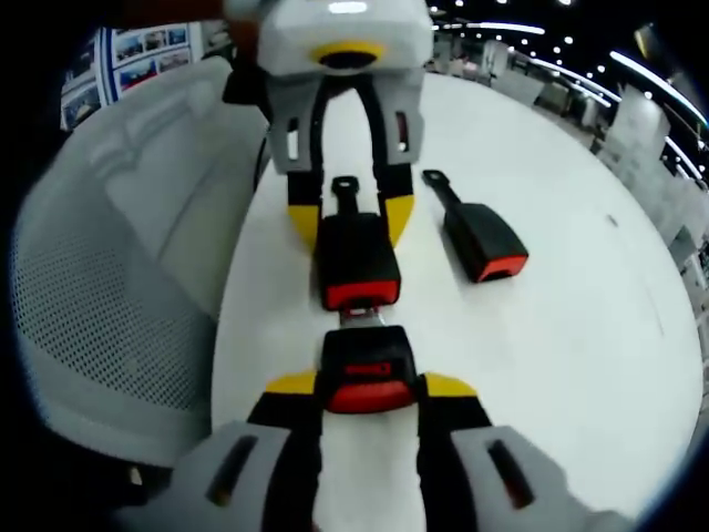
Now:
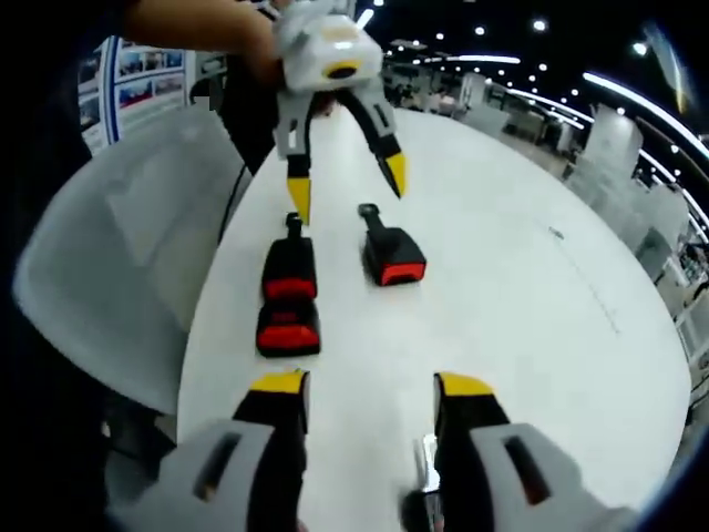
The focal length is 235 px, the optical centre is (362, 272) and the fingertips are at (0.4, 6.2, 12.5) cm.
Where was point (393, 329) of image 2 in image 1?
[496, 342]
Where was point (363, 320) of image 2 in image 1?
[464, 331]
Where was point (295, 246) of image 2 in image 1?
[354, 228]
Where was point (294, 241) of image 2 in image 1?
[349, 219]
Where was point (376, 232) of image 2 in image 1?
[461, 209]
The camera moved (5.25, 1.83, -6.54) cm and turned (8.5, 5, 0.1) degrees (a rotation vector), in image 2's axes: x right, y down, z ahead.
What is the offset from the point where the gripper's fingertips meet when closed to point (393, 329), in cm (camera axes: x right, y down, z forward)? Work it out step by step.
Match in image 1: (496, 342)
Lens distortion: too large to triangulate
Estimated depth ≈ 20.2 cm
Right of the camera ≈ 2.8 cm
Down from the camera ≈ 5.0 cm
Offset = (right, down, depth) − fingertips = (2.8, 5.0, 20.2) − (0.4, 6.2, 12.5) = (2.4, -1.2, 7.7) cm
Between the fingers? no
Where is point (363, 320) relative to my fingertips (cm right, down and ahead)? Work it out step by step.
Match in image 1: (464, 331)
Lens distortion: small
Corrected for the turn = (464, 331) rotated by (-8.5, -5, -0.1) degrees = (445, 367)
Disparity in x = 445 − 363 = 82 px
Pixels from centre = 445 − 362 = 83 px
Depth = (focal length × move right − pixels from centre × move ahead) ÷ disparity = (235 × 5.25 − 83 × (-6.54)) ÷ 82 = (1233.75 − (-542.82)) ÷ 82 = 1776.57 ÷ 82 = 21.7 cm
Right of the camera = (x − centre x) × depth ÷ focal length = (363 − 362) × 21.7 ÷ 235 = 0.1 cm
Down from the camera = (y − centre y) × depth ÷ focal length = (320 − 272) × 21.7 ÷ 235 = 4.4 cm
Offset = (right, down, depth) − fingertips = (0.1, 4.4, 21.7) − (0.4, 6.2, 12.5) = (-0.3, -1.8, 9.2) cm
Between the fingers? no
